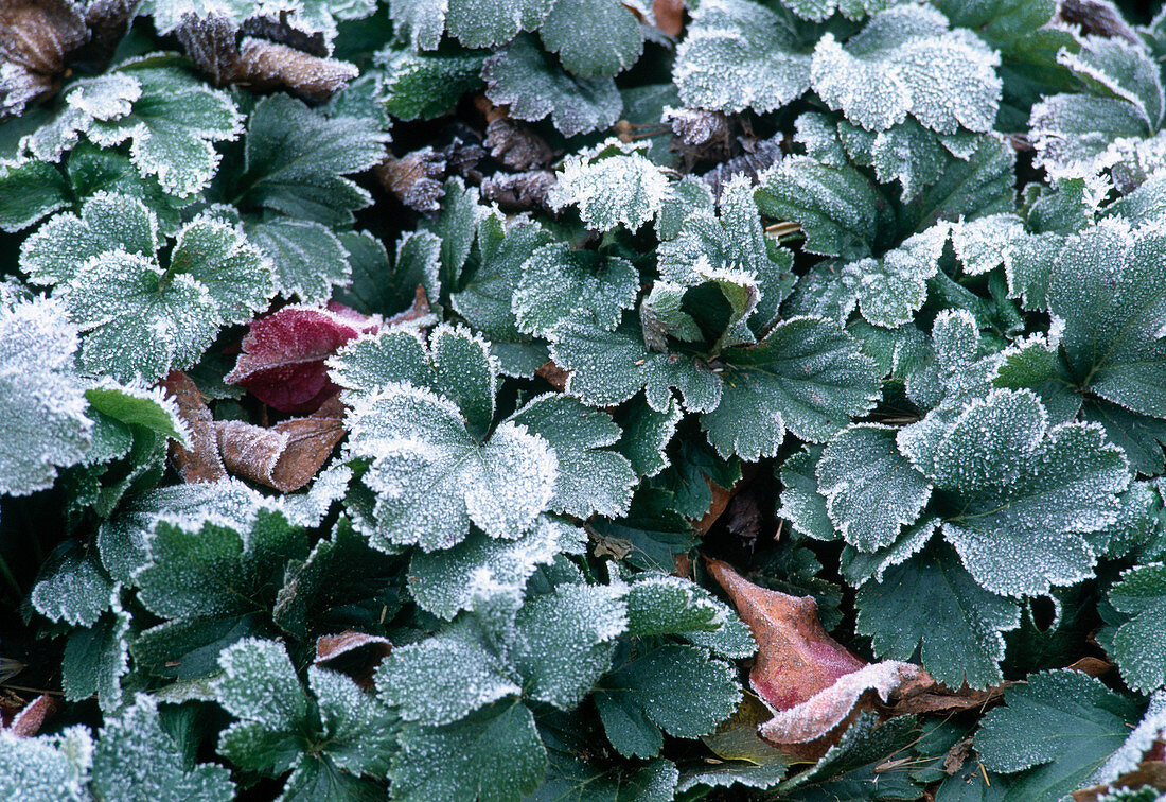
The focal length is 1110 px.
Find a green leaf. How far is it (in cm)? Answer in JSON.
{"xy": [1029, 492], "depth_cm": 23.2}
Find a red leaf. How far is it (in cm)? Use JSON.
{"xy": [296, 353], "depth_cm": 25.0}
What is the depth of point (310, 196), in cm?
27.6
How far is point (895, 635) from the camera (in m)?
0.232
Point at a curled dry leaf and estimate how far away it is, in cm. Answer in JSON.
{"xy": [807, 666], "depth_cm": 23.0}
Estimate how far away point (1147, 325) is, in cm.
24.1
